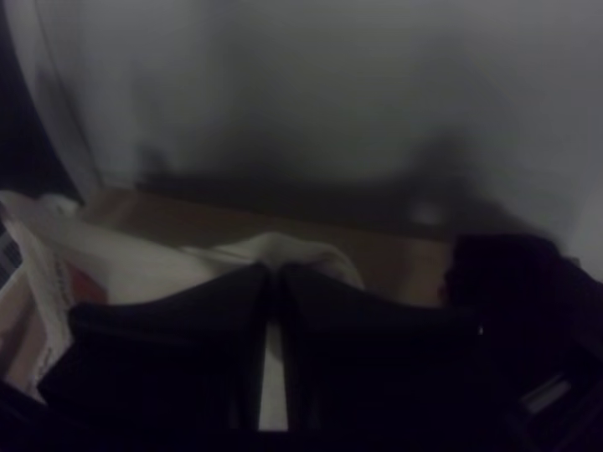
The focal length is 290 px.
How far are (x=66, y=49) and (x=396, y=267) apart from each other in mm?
1162

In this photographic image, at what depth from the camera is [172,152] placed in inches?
28.73

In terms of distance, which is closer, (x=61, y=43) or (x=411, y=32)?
(x=411, y=32)

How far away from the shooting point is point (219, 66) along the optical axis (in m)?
0.490

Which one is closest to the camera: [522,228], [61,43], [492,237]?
[492,237]

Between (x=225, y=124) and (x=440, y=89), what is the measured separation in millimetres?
447

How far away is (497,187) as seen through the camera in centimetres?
45.1

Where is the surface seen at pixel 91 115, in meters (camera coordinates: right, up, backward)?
(-0.761, 0.382, -0.783)

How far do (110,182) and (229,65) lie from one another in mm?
906

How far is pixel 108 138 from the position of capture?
83.0 centimetres

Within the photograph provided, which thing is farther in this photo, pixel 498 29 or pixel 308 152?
pixel 308 152

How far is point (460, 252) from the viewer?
0.265 meters

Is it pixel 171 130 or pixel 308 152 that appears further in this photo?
pixel 171 130

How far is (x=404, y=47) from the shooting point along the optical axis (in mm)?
356

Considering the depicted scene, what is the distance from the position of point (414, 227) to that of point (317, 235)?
24.3 centimetres

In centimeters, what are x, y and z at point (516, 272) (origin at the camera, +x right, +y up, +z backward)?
(19.6, -4.9, -20.6)

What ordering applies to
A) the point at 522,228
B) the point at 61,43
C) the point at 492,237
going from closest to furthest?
1. the point at 492,237
2. the point at 522,228
3. the point at 61,43

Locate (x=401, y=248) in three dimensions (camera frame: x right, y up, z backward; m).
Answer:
(0.161, -0.038, -0.444)

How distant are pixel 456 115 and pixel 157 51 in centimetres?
63.3

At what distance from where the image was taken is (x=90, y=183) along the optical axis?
47.60 inches

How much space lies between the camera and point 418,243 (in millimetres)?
442

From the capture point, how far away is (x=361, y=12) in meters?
0.339

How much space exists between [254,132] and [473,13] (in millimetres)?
483
